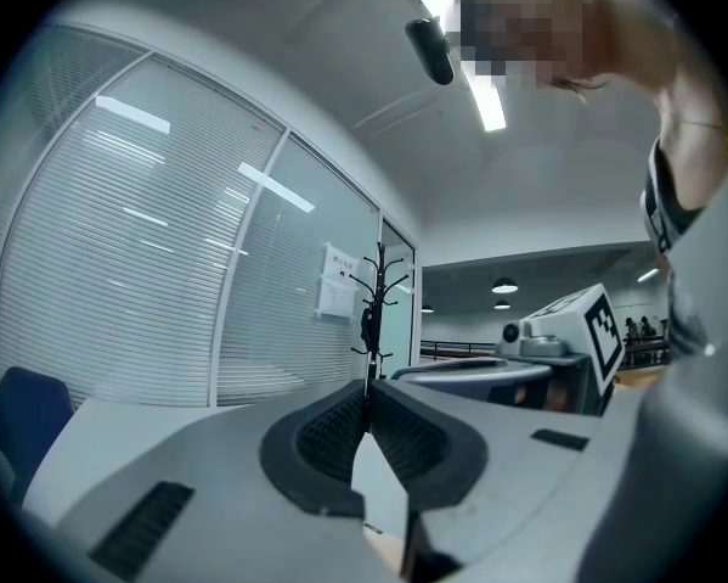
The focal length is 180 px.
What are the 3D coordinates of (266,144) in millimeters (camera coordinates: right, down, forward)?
(-564, -848, 802)

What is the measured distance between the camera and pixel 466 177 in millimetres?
2191

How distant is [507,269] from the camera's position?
2841mm

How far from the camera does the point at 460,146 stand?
179.0 centimetres

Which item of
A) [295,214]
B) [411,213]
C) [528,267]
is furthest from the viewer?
[528,267]

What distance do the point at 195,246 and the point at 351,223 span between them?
1047 millimetres

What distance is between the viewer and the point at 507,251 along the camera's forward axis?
5.611 ft

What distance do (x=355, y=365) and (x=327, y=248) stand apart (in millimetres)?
867

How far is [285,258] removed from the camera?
0.925m

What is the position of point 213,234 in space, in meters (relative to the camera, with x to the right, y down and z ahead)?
(-0.655, -0.244, 0.639)

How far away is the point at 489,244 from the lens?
1.864 meters

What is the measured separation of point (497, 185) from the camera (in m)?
1.884

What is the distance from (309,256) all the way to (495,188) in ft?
8.226

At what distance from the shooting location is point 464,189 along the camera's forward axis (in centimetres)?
218.0

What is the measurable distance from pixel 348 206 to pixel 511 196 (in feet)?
6.815

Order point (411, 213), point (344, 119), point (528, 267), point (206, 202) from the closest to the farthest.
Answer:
point (206, 202) → point (344, 119) → point (411, 213) → point (528, 267)

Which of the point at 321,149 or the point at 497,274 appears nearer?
the point at 321,149

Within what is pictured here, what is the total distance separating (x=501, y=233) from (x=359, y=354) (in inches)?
80.98

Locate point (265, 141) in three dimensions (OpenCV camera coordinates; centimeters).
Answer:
(-57.0, -86.1, 79.3)

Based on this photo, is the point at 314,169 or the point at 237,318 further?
the point at 314,169

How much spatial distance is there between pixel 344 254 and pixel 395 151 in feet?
5.815

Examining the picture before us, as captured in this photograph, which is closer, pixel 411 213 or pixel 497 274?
pixel 411 213

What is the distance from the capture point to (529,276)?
113.52 inches
